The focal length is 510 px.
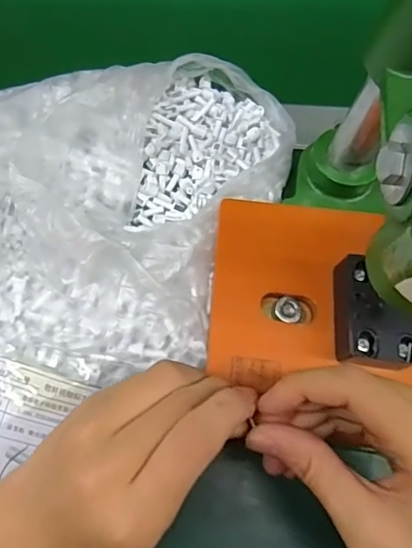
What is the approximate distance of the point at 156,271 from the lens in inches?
12.21

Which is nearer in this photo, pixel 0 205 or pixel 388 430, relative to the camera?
pixel 388 430

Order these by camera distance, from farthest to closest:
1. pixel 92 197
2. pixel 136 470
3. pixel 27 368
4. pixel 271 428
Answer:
pixel 92 197 → pixel 27 368 → pixel 271 428 → pixel 136 470

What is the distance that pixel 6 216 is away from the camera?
1.073ft

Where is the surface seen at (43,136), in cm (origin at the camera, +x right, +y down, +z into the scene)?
(-11.4, -9.7, 33.4)

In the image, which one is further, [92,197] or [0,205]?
[92,197]

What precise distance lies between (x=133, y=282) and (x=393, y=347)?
5.55 inches

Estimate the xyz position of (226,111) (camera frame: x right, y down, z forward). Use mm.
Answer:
(16, -127, 385)

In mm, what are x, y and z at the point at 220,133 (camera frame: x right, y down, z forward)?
(11, -106, 373)

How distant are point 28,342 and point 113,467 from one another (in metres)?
0.123

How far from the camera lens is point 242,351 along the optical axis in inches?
11.92

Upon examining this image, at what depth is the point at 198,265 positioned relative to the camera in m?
0.330

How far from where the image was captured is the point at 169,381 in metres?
0.239

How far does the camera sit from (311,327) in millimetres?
310

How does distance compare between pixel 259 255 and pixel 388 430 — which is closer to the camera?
pixel 388 430

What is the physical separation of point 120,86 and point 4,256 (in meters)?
0.141

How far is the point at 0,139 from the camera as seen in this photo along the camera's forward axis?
1.081 ft

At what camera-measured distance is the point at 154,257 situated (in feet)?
1.026

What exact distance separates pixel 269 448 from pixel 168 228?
0.143 meters

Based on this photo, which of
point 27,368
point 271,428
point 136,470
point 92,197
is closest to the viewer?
point 136,470

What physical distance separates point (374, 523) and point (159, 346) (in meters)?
0.136

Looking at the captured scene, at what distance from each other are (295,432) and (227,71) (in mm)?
257

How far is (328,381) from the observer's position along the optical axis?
0.229 meters
